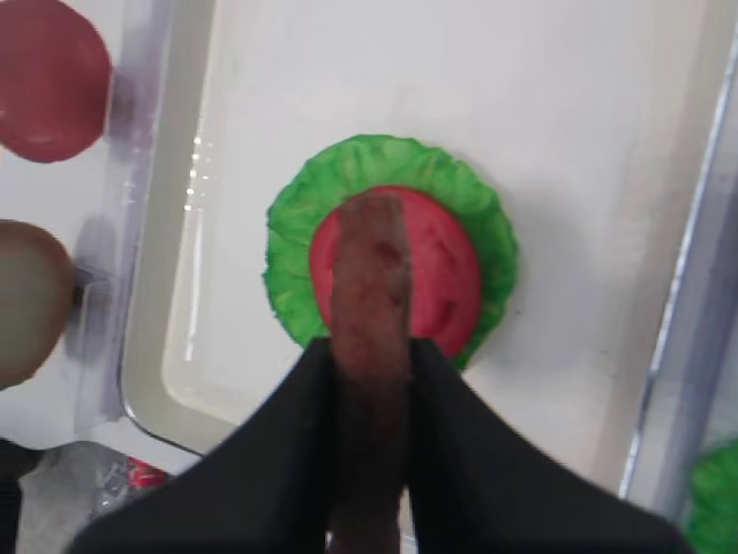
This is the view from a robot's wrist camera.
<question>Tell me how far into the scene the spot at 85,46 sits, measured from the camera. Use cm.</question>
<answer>Around 28.8 centimetres</answer>
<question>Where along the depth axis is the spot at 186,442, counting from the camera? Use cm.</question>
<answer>Around 31.1 centimetres</answer>
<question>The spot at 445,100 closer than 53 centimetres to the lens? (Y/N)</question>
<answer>Y</answer>
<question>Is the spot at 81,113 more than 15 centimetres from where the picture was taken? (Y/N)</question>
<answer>Y</answer>
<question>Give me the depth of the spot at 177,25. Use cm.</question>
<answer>Around 28.3 centimetres</answer>
